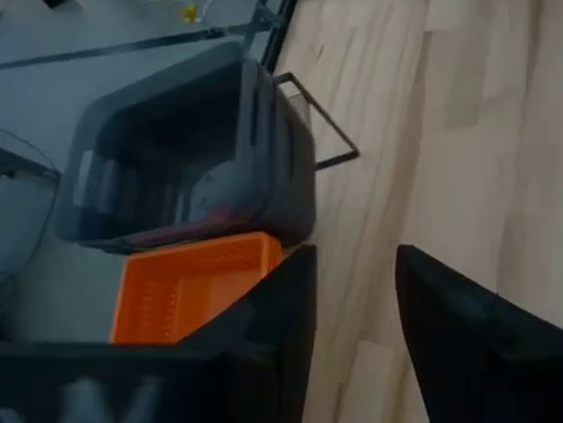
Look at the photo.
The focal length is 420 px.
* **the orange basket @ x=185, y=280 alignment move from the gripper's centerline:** 13.9 centimetres left, 15.0 centimetres down
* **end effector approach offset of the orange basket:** 23.8 centimetres
